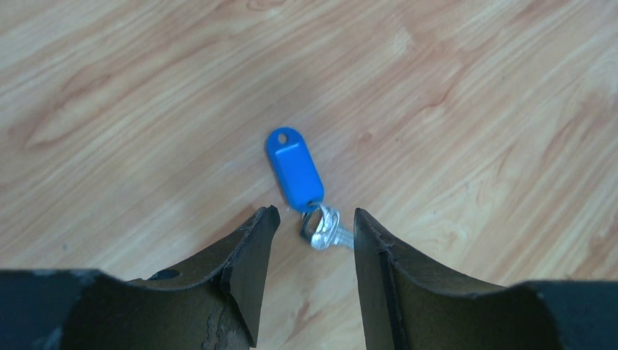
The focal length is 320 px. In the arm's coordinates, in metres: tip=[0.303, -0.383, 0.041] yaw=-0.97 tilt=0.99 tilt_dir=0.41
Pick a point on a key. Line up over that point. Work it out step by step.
Key: at (329, 235)
Where the gripper would land: (299, 212)
Gap right in the image: about 0.018 m
Gap up in the image: about -0.012 m
Image right, in the arm's axes = (cos(yaw), sin(yaw)) = (cos(-0.97), sin(-0.97)) = (0.565, -0.825)
Image up, in the arm's axes = (-sin(yaw), cos(yaw)) = (0.825, 0.565)
Move = gap right * image right + gap up * image up = 0.018 * (0.565, -0.825) + (-0.012) * (0.825, 0.565) = (0.000, -0.022) m
New position = tip + move = (0.303, -0.383) + (0.000, -0.022) = (0.303, -0.405) m
Length of the move = sqrt(0.000^2 + (-0.022)^2) = 0.022 m
Lined up already (within 0.02 m)? 0.022 >= 0.02, so no
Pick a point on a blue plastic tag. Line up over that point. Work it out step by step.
Blue plastic tag: at (286, 147)
Where the gripper would land: (299, 212)
Gap right in the image: about -0.008 m
Gap up in the image: about 0.036 m
Image right, in the arm's axes = (cos(yaw), sin(yaw)) = (cos(-0.97), sin(-0.97)) = (0.565, -0.825)
Image up, in the arm's axes = (-sin(yaw), cos(yaw)) = (0.825, 0.565)
Move = gap right * image right + gap up * image up = -0.008 * (0.565, -0.825) + 0.036 * (0.825, 0.565) = (0.025, 0.027) m
New position = tip + move = (0.303, -0.383) + (0.025, 0.027) = (0.328, -0.356) m
Length of the move = sqrt(0.025^2 + 0.027^2) = 0.037 m
Lined up already (within 0.02 m)? 0.037 >= 0.02, so no
